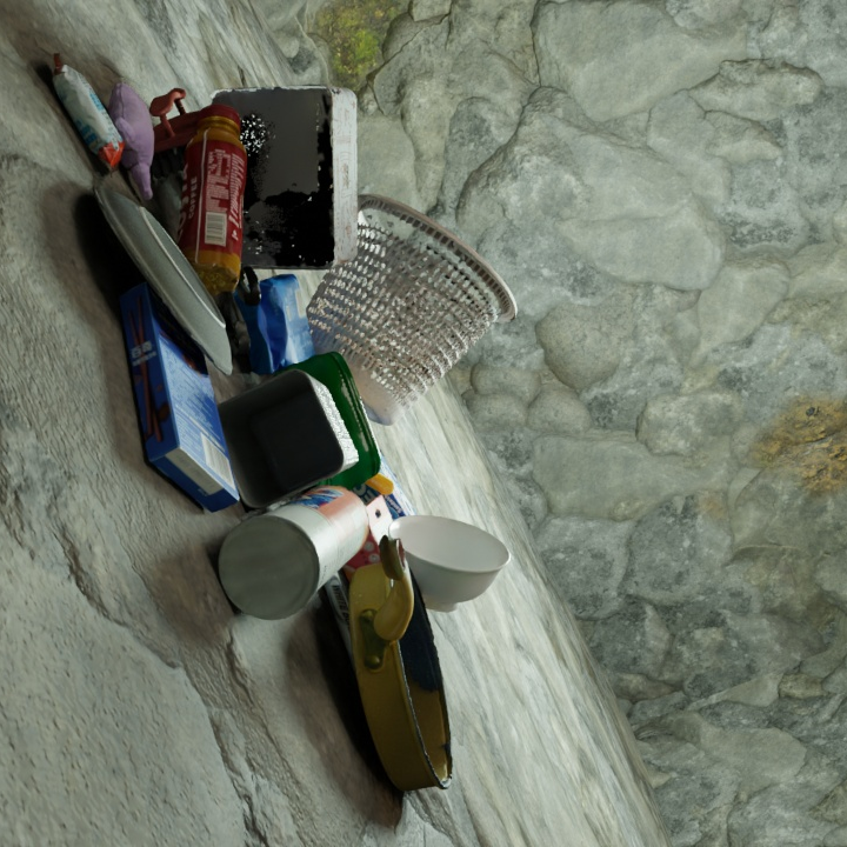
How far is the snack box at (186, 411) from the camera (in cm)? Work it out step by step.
Edges: (146, 285), (201, 508)
True size ≈ 16.5 cm
Size in pixels = √((201 − 146)² + (508 − 285)²) = 230 px
Focal length ≈ 1080 px
Distance = focal length × true size ÷ size in pixels = 1080 × 16.5 ÷ 230 = 77.5 cm
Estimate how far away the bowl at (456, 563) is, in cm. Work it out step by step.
Edges: (404, 516), (453, 611)
True size ≈ 10.2 cm
Size in pixels = √((453 − 404)² + (611 − 516)²) = 107 px
Distance = focal length × true size ÷ size in pixels = 1080 × 10.2 ÷ 107 = 103.0 cm
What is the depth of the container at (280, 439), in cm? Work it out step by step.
Edges: (231, 462), (339, 413)
True size ≈ 9.9 cm
Size in pixels = √((339 − 231)² + (462 − 413)²) = 119 px
Distance = focal length × true size ÷ size in pixels = 1080 × 9.9 ÷ 119 = 89.8 cm
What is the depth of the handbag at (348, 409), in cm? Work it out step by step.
Edges: (314, 355), (358, 486)
True size ≈ 13.1 cm
Size in pixels = √((358 − 314)² + (486 − 355)²) = 138 px
Distance = focal length × true size ÷ size in pixels = 1080 × 13.1 ÷ 138 = 102.5 cm
